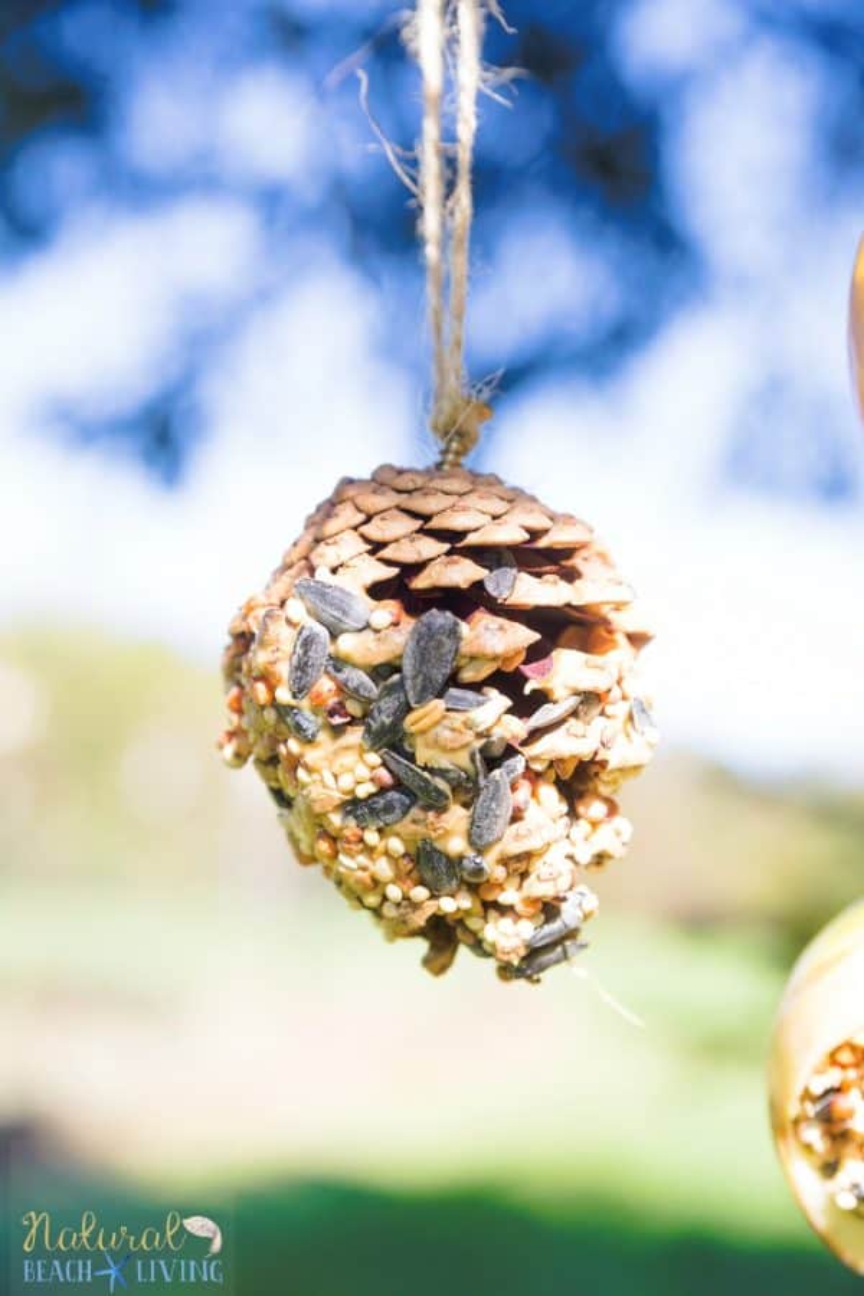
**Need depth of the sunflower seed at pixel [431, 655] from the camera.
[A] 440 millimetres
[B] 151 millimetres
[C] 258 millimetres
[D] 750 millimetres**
C

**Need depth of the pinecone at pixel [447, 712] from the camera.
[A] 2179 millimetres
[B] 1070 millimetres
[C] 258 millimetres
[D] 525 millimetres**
C

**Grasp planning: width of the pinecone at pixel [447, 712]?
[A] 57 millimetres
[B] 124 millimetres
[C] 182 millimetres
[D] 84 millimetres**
A

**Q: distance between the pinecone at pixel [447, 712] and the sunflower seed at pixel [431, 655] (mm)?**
8 millimetres

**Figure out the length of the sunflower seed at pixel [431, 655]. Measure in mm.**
13 millimetres

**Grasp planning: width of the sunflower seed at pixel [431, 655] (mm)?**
7 millimetres

